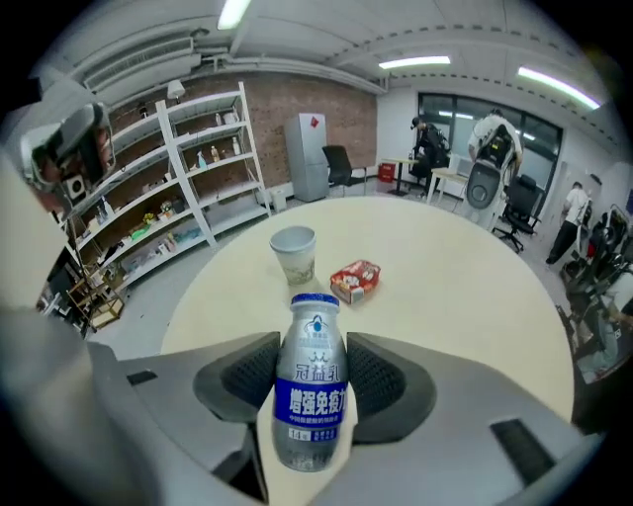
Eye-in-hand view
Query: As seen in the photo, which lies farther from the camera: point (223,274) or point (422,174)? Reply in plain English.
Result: Between point (422,174) and point (223,274), the one that lies farther from the camera is point (422,174).
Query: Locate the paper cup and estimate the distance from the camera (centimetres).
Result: (295,252), 24 cm
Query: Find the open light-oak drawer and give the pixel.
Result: This photo doesn't show any open light-oak drawer.
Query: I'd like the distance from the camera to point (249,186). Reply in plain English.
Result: The estimated depth of point (249,186) from the camera is 198 cm.
